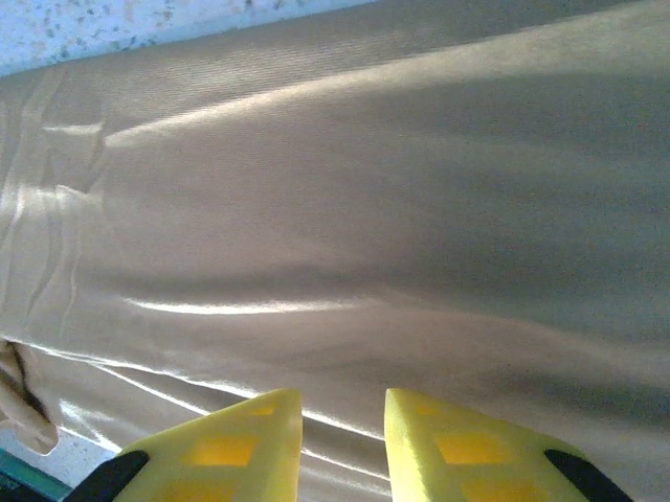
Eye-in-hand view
Looking through the wrist camera, the vertical separation between the gripper's forward line and the fabric @ (340,206) is 3.4 cm up.
The approach-axis offset between the TCP and the fabric @ (340,206) is 4.0 cm.
